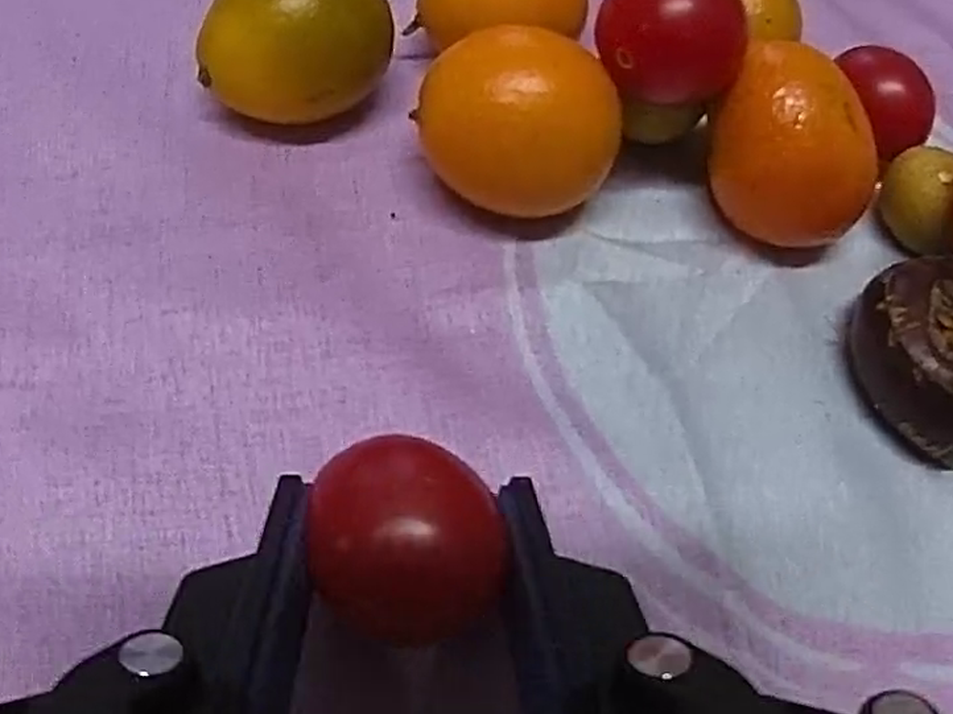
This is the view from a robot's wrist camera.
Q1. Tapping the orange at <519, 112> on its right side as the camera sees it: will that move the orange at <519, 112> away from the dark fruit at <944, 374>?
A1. yes

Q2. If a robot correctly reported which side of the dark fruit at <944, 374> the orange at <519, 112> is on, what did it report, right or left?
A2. left

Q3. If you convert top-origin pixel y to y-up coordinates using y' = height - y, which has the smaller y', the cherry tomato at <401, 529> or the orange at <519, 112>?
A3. the cherry tomato

